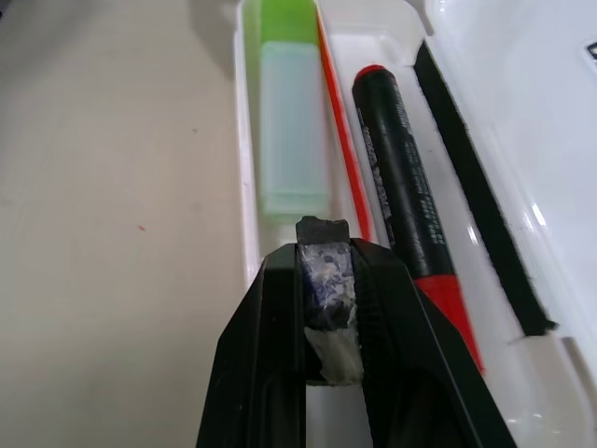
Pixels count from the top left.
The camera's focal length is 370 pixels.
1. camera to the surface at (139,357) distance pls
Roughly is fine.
4 inches
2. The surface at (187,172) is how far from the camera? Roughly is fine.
6 inches
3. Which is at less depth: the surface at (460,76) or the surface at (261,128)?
The surface at (261,128)
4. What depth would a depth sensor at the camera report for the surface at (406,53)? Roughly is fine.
7 inches
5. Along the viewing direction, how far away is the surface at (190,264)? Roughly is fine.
5 inches
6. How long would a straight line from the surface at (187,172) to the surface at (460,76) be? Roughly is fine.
5 inches
